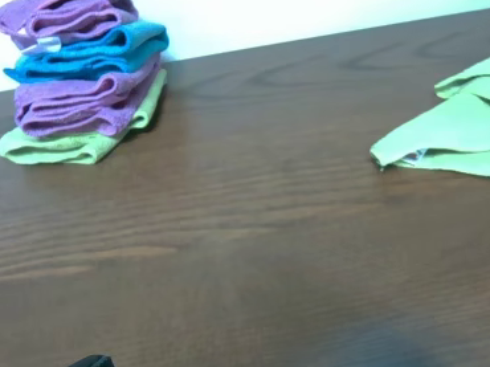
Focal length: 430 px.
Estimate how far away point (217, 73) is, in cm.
52.8
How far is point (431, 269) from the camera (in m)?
0.287
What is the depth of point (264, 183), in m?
0.367
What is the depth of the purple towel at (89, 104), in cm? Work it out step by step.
Real size ≈ 12.3 cm
Opposite edges: (16, 121), (146, 92)
Size in pixels = √((146 − 16)² + (121 − 92)²) = 133 px
Distance = focal length × real size / size in pixels = 430 × 12.3 / 133 = 39.8 cm
